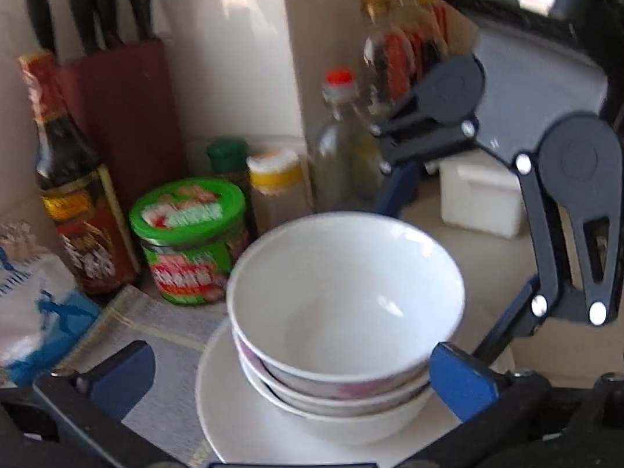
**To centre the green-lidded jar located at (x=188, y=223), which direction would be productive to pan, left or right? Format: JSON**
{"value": "left"}

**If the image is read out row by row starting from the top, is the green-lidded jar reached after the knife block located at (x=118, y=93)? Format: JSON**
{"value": "yes"}

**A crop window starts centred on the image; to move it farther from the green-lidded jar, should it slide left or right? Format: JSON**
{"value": "right"}

